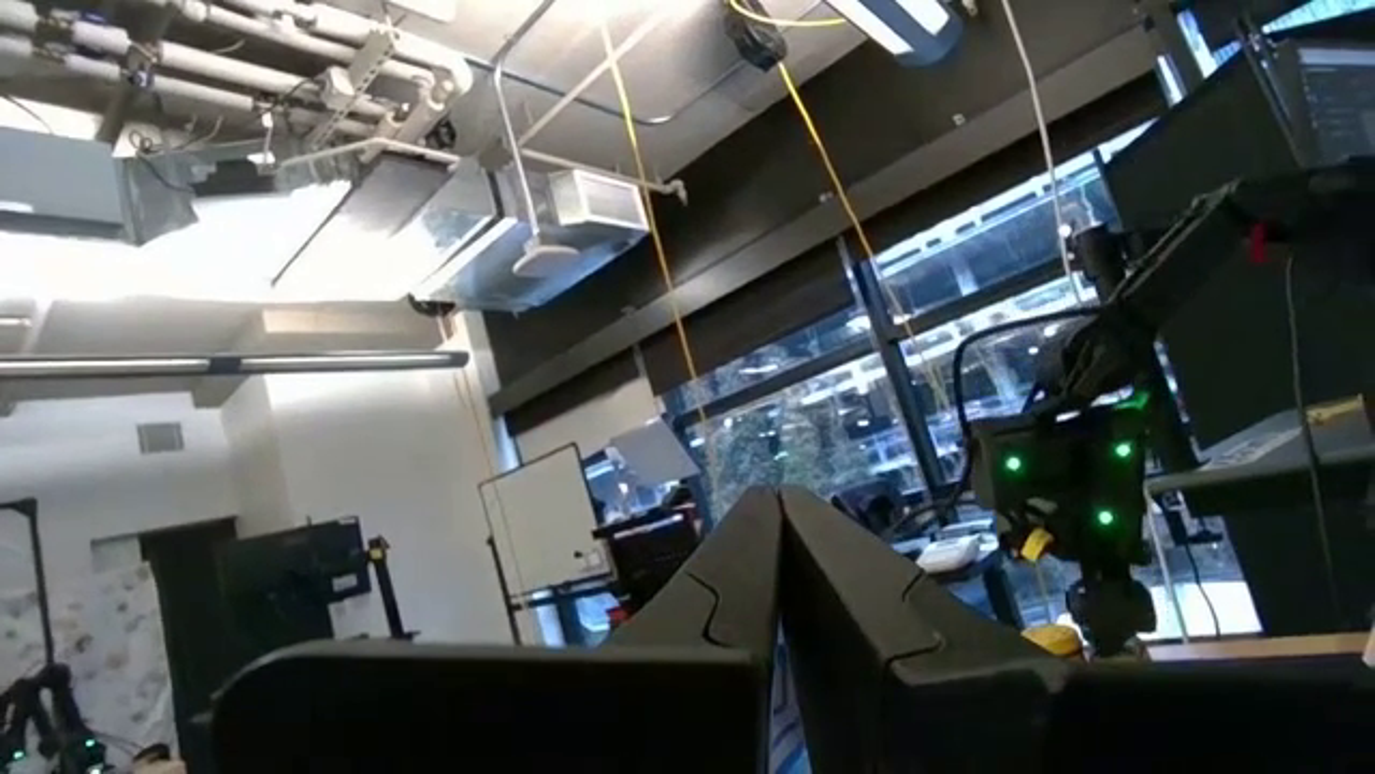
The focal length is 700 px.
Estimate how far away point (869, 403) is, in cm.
355.3
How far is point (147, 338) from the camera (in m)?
3.666
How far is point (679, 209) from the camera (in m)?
4.007
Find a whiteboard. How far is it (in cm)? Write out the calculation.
Location: (538, 502)
Edge pixels: (527, 466), (560, 581)
Span in pixels = sqrt((560 - 527)^2 + (581 - 466)^2) = 120 px
Real span: about 75.9 cm
Depth = focal length * real span / span in pixels = 700 * 75.9 / 120 = 442.8 cm
